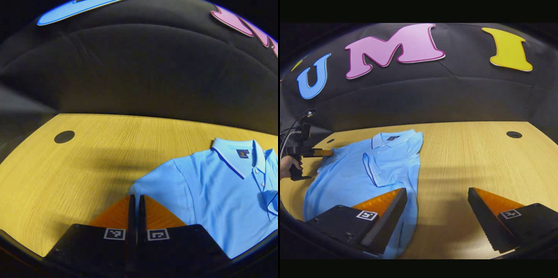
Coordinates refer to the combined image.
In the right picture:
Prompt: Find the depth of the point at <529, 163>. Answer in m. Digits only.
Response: 0.219

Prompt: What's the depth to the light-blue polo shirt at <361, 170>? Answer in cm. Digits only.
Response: 30.9

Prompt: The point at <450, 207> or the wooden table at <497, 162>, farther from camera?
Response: wooden table at <497, 162>

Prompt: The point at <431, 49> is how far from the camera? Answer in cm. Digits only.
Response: 30.1

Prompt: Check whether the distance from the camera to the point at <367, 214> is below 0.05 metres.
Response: No

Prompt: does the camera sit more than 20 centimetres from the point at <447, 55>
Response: Yes

